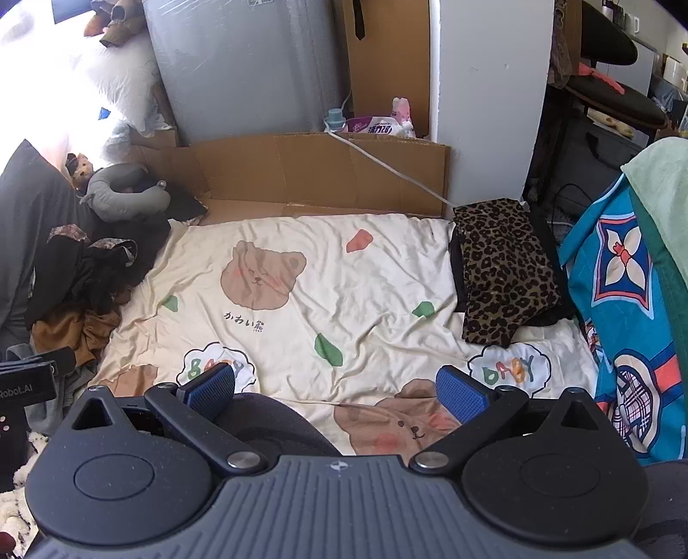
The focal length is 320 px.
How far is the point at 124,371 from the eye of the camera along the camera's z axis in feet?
1.929

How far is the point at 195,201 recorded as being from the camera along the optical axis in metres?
0.939

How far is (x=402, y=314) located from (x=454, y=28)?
591 millimetres

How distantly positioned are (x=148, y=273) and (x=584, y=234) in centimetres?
103.5

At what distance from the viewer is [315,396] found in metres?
0.532

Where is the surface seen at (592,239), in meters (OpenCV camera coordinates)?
(0.500, -0.105, 0.486)

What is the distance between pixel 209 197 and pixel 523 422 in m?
1.097

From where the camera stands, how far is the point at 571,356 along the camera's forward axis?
51.5cm

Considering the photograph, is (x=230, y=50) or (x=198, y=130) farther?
(x=198, y=130)

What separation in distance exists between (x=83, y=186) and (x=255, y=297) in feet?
2.322

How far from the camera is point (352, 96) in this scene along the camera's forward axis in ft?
2.934

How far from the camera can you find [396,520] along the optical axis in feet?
0.134

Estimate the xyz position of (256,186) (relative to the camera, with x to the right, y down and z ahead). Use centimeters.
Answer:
(-24.6, -31.3, 89.6)

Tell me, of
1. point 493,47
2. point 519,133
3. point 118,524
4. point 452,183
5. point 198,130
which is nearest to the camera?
point 118,524

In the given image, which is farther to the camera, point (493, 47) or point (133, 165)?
point (133, 165)

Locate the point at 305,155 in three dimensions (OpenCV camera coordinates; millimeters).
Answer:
(-87, -350, 764)

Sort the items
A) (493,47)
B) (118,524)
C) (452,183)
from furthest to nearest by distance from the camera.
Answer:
(452,183)
(493,47)
(118,524)

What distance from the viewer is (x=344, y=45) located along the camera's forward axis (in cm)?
78.4

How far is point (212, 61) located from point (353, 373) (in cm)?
83.5

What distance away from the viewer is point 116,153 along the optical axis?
2.624 ft

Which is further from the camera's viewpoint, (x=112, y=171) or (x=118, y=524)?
(x=112, y=171)

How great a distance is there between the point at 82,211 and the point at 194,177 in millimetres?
391

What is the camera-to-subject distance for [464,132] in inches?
24.15
